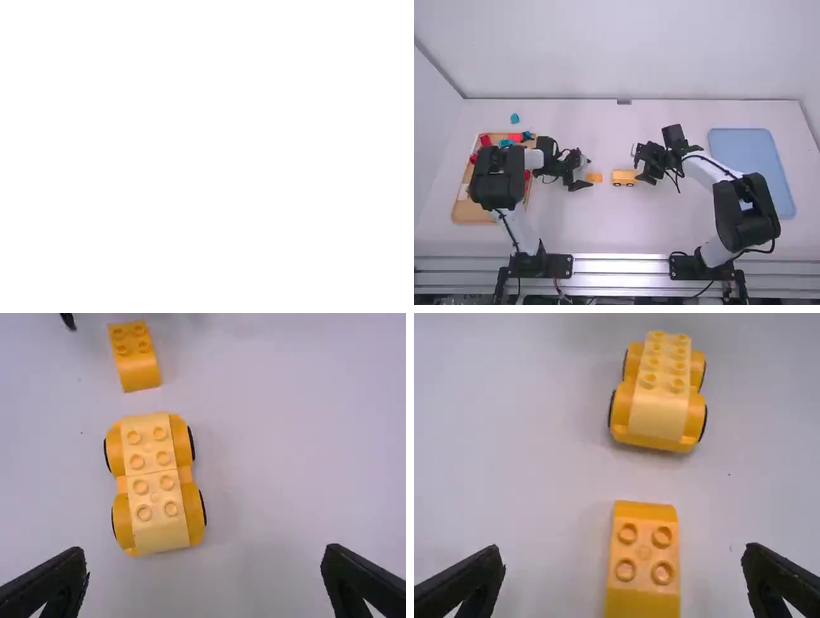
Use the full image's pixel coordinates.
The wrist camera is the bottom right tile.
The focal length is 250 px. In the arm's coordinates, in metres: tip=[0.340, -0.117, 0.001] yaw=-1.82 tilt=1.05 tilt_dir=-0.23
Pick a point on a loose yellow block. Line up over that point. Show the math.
Loose yellow block: pixel (645, 564)
Going straight down, the gripper lands at: (624, 567)
Error right in the picture ≈ 0.009 m
Error up in the picture ≈ 0.001 m
Picture right, in the arm's axes = (cos(yaw), sin(yaw)) = (cos(-1.82), sin(-1.82)) = (-0.247, -0.969)
Picture up, in the arm's axes = (-sin(yaw), cos(yaw)) = (0.969, -0.247)
Move = error right · picture right + error up · picture up = 0.009 · (-0.247, -0.969) + 0.001 · (0.969, -0.247) = (-0.001, -0.009) m
Target = tip + move = (0.340, -0.117) + (-0.001, -0.009) = (0.339, -0.126) m
Distance to move = √((-0.001)² + (-0.009)²) = 0.009 m
Lined up before the move (within 0.02 m)? 0.009 < 0.02, so yes
